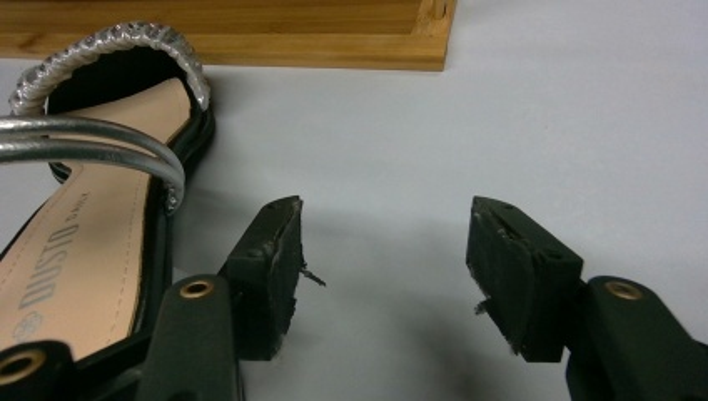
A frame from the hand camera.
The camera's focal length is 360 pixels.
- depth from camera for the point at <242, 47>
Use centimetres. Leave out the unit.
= 22.5
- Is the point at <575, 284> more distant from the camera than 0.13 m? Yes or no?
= No.
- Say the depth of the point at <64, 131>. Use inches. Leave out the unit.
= 3.4
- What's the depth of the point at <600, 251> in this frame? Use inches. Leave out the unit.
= 5.0
